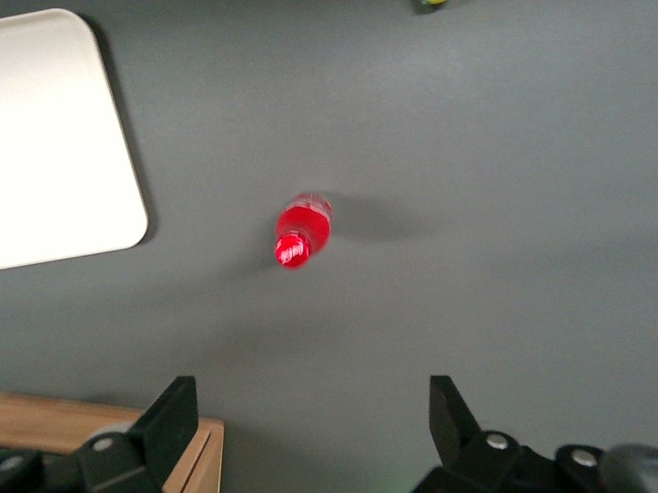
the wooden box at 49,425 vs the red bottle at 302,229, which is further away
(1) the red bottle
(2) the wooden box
2
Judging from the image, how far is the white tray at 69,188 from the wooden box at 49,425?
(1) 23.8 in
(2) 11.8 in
2
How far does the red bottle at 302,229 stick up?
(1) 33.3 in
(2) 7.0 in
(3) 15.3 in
2
